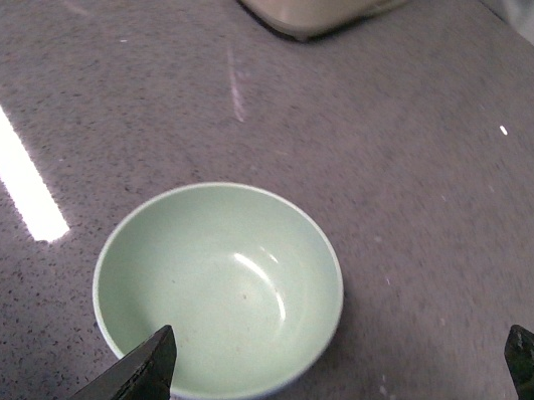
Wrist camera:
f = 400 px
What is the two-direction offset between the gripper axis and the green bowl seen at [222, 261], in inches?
left 2.5, down 3.2
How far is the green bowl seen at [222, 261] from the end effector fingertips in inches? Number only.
7.6
